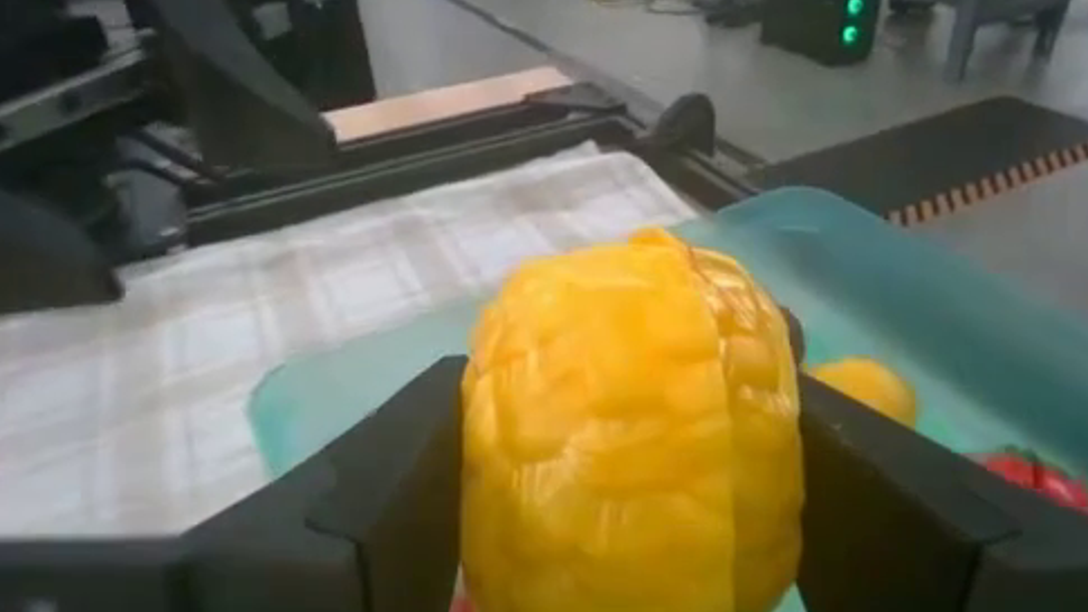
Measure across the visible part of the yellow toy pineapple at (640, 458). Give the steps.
Actual size ≈ 3.9 cm
Endpoints: (465, 458), (799, 458)
Apparent size = 799 - 465 = 334 px
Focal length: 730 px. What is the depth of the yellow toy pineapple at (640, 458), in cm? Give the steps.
Depth = focal length * actual size / apparent size = 730 * 3.9 / 334 = 8.5 cm
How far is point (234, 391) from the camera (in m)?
0.338
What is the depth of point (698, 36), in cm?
358.4
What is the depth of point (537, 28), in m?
3.778
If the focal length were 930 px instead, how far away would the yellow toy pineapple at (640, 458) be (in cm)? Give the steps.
Depth = focal length * actual size / apparent size = 930 * 3.9 / 334 = 10.9 cm
